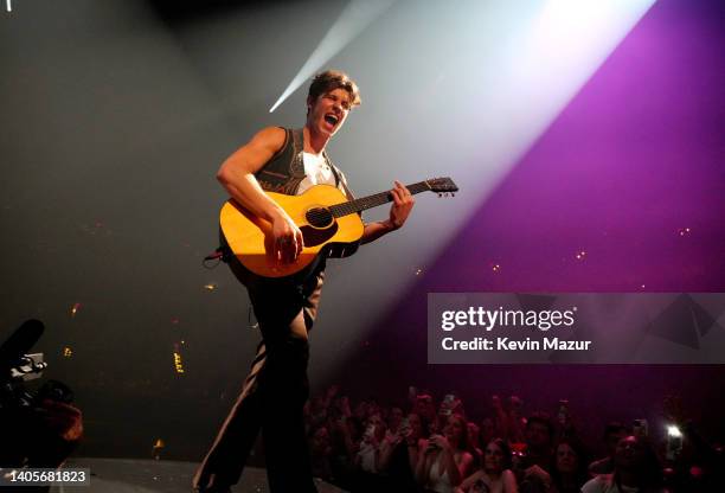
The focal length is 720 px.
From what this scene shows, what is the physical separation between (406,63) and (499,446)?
2.62m

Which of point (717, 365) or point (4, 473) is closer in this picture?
point (4, 473)

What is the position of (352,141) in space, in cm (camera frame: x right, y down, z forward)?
(-7, -72, 499)

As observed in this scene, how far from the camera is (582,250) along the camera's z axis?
15.5ft

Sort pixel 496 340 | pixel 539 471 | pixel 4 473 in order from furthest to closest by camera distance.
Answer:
pixel 496 340, pixel 539 471, pixel 4 473

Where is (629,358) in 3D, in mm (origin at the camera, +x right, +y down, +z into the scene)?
(1622, 680, 4395)

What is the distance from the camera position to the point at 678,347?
4.37 metres

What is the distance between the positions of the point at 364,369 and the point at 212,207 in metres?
1.61

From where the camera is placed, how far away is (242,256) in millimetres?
3072

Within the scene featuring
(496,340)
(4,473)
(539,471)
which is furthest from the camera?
(496,340)

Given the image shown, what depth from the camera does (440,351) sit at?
4535mm

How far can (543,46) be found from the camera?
491cm

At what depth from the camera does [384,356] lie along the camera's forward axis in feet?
16.1

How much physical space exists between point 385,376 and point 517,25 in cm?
254

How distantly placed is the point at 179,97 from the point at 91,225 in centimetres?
111

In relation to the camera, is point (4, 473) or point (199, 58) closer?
point (4, 473)

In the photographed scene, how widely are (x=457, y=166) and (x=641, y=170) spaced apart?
3.88 feet

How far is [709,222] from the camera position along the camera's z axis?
4.63 m

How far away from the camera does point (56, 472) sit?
10.1ft

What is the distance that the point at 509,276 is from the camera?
4.71 m

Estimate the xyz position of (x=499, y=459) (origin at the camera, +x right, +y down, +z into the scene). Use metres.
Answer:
(0.71, 1.10, 3.74)

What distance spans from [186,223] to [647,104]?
3.28 metres
